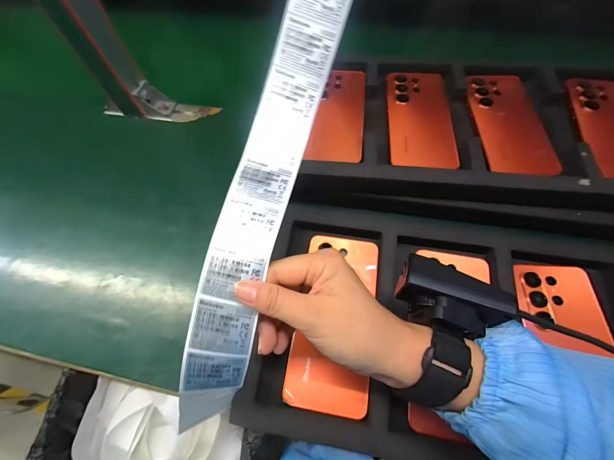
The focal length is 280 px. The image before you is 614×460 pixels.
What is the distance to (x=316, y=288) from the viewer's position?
0.183 meters

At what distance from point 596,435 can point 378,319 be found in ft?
0.403

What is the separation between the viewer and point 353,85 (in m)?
0.388

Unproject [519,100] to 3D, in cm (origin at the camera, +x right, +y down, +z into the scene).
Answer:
(27.1, -16.5, 35.8)

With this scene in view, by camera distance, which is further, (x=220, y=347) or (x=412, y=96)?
(x=412, y=96)

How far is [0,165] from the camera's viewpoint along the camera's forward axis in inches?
16.85

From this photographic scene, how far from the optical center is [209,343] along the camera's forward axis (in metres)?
0.190

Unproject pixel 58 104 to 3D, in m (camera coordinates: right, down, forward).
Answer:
(-0.536, -0.271, 0.605)

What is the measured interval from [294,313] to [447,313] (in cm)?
9.5

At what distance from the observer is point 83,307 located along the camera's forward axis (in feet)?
1.054

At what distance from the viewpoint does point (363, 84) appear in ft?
1.273

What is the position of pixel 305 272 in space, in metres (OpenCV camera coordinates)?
(-0.001, 0.028, 0.184)

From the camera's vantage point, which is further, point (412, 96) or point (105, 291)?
point (412, 96)

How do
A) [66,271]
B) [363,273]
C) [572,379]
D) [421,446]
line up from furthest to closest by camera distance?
[66,271] > [363,273] > [421,446] > [572,379]

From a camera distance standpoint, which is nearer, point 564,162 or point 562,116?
point 564,162

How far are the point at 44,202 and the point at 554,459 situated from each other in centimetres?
57.2

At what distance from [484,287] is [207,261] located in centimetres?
18.6

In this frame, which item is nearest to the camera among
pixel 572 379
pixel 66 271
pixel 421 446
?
pixel 572 379

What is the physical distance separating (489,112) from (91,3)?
511 mm

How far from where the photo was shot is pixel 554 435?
148 mm

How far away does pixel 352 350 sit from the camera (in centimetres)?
16.4

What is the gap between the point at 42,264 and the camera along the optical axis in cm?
35.0

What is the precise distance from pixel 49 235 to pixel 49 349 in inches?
6.08
